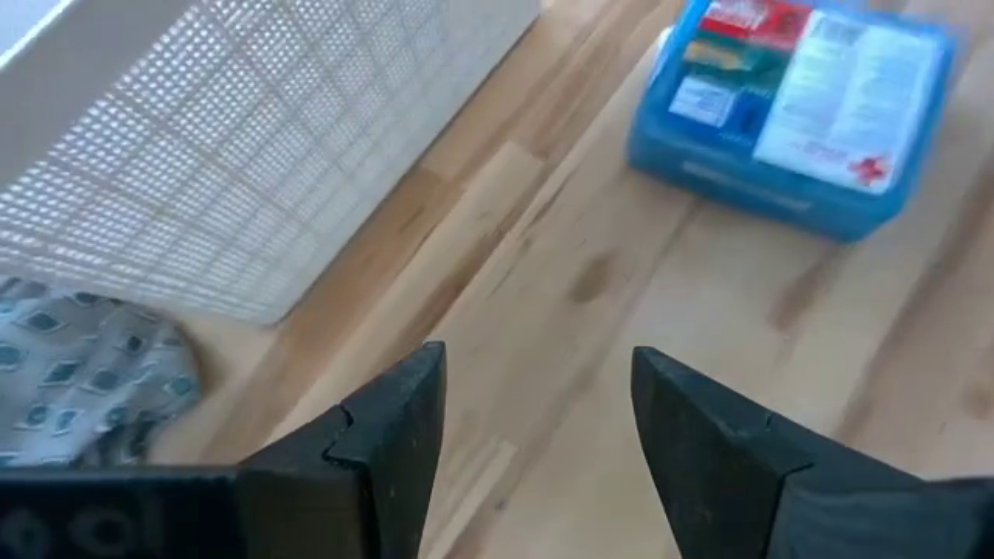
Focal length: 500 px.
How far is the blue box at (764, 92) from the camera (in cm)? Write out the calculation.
Real size ≈ 15.6 cm
Endpoints: (659, 58), (928, 146)
Size in pixels = √((928 - 659)² + (146 - 58)²) = 283 px
Depth = focal length × real size / size in pixels = 500 × 15.6 / 283 = 27.6 cm
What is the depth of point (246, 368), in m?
0.34
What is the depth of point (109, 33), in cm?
15.7
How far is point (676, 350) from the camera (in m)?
0.30
